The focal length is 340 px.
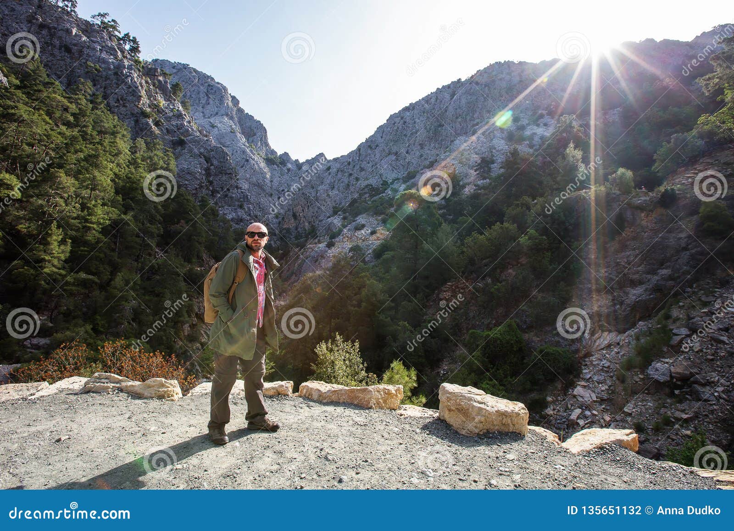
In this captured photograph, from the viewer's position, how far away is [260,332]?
385 centimetres

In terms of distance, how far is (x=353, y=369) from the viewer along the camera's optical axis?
9.42 meters

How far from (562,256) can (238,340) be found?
18.0m

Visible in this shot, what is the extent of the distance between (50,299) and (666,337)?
27830mm

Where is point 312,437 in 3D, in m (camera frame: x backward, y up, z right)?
(-3.76, -1.92, -0.61)

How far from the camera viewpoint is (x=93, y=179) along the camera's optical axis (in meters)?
20.8

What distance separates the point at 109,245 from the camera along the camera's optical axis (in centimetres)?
2228

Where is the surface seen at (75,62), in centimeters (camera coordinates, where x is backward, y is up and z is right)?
(-3688, 2216, -3191)

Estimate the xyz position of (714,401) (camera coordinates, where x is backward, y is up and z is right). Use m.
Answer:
(-8.88, -3.58, 9.15)

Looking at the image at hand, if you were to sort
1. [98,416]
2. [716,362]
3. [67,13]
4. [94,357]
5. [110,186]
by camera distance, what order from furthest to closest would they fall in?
[67,13] > [110,186] > [94,357] > [716,362] > [98,416]

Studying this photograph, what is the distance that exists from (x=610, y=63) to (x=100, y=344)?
223ft

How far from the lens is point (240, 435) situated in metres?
3.68

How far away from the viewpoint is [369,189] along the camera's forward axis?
54531mm

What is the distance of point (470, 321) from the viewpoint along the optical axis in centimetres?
1811

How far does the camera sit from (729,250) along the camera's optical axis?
12391mm

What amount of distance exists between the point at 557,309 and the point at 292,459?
49.7 feet

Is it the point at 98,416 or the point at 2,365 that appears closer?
the point at 98,416

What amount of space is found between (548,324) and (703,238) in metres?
6.64

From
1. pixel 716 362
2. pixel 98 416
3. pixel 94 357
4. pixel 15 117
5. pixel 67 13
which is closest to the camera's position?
pixel 98 416

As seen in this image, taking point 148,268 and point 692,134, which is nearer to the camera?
point 692,134

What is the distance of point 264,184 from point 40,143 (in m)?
40.2

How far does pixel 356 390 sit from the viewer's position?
5.38 m

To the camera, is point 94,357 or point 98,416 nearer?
point 98,416
